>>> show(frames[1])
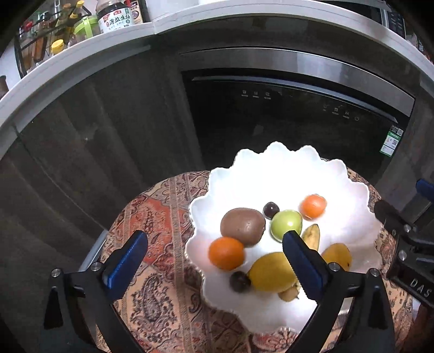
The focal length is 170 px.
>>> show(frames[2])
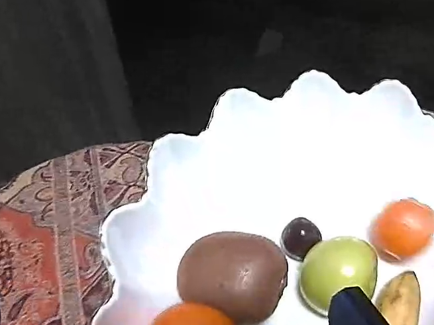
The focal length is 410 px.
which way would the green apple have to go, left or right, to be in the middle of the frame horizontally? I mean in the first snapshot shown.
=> left
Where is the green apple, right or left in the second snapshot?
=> right
